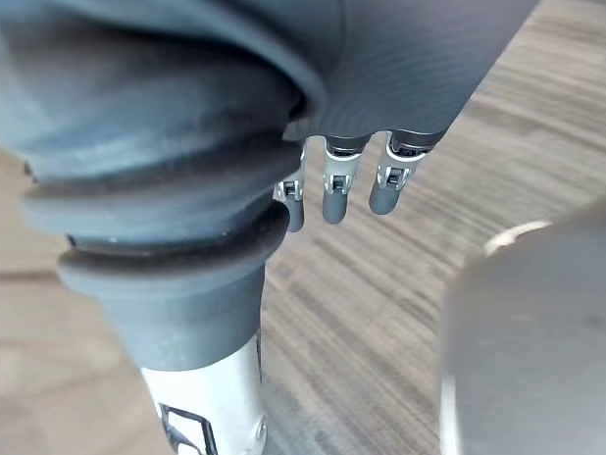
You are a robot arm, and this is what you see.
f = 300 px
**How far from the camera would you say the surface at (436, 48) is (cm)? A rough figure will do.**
6 centimeters

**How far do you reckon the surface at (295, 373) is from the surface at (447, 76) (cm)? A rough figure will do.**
66 centimeters

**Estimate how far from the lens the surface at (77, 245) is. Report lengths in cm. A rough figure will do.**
5 centimeters

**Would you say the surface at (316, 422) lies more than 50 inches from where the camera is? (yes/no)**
no

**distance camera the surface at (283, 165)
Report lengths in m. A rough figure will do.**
0.06 meters

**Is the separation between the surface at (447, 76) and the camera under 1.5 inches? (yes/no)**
no

